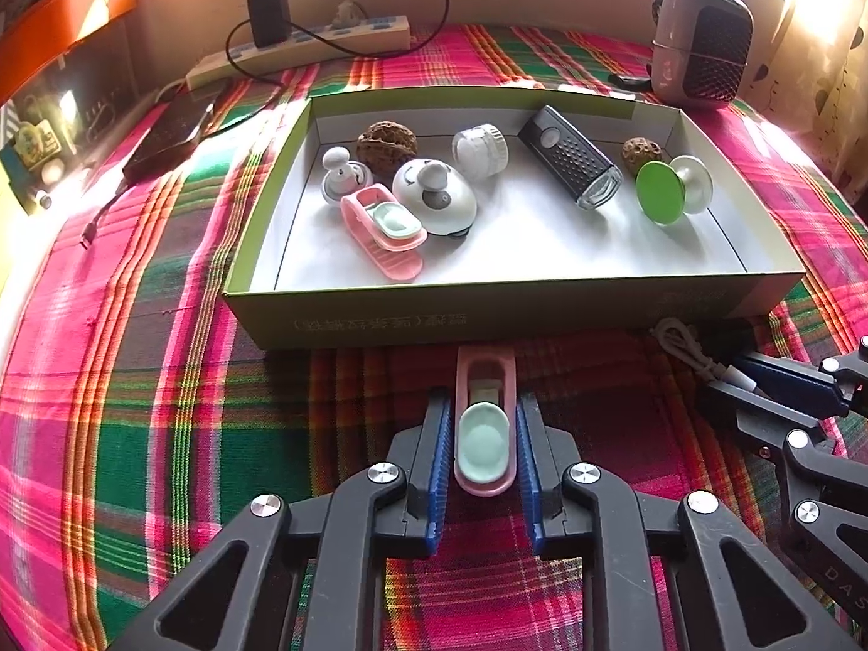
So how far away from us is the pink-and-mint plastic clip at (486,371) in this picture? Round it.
~12 centimeters
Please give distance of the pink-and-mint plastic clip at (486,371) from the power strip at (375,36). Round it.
~37 centimeters
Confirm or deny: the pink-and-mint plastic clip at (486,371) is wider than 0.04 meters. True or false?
False
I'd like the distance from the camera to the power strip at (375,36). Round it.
~32 centimeters
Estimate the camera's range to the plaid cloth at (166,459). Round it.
~10 centimeters
